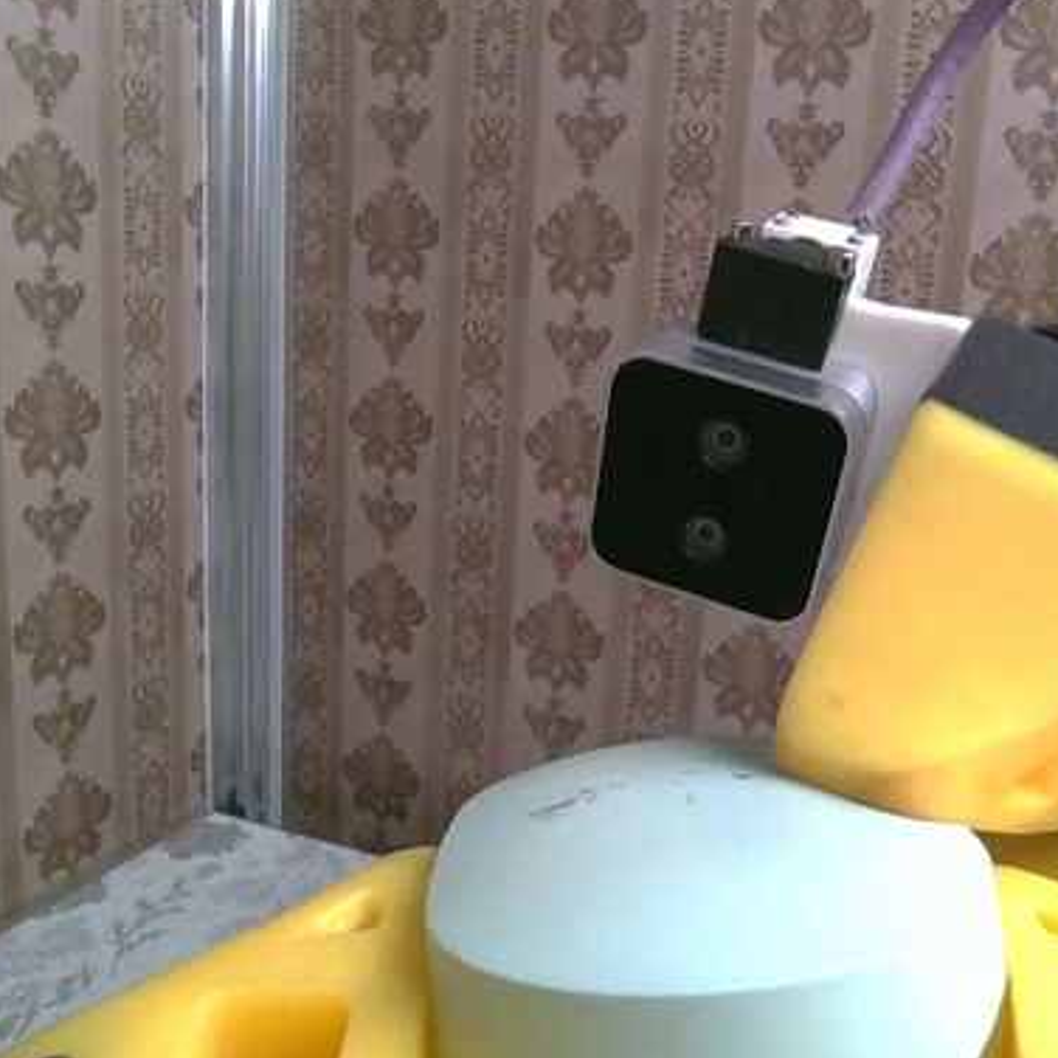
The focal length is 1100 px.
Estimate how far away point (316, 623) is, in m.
0.834
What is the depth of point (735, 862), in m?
0.069
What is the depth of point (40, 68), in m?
0.633
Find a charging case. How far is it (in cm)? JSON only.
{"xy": [721, 974], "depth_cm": 5.8}
